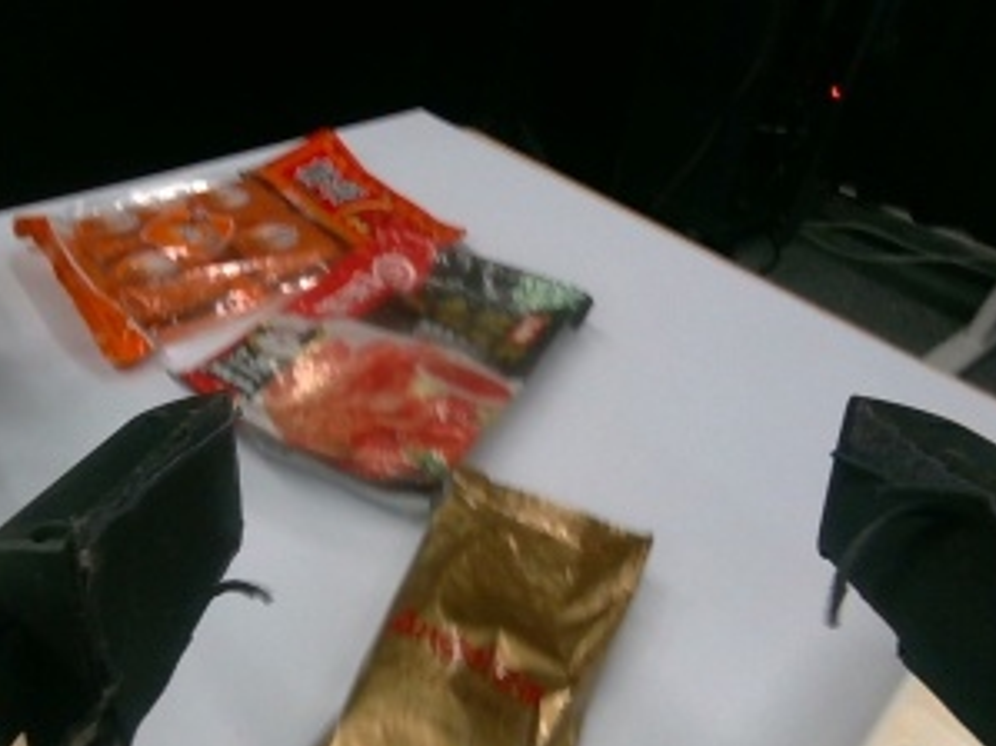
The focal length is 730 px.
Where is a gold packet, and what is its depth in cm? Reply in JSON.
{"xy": [458, 724], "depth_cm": 23.6}
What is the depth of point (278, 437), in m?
0.326
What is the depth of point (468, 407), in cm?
35.1
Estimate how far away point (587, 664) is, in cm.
26.3
